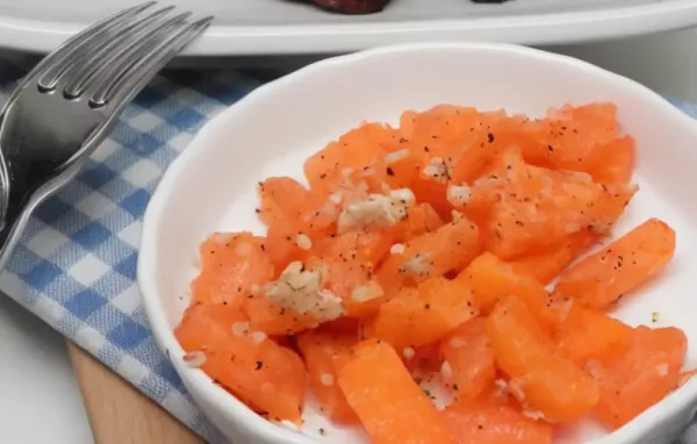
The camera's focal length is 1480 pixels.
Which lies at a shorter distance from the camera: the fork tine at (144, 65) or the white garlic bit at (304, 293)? white garlic bit
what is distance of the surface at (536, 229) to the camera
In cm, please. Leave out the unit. 29.3
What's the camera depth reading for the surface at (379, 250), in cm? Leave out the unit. 29.2
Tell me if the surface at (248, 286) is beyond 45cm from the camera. No.
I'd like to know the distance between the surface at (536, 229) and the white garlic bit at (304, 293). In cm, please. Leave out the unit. 4.9
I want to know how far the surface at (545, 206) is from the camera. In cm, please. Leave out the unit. 29.7
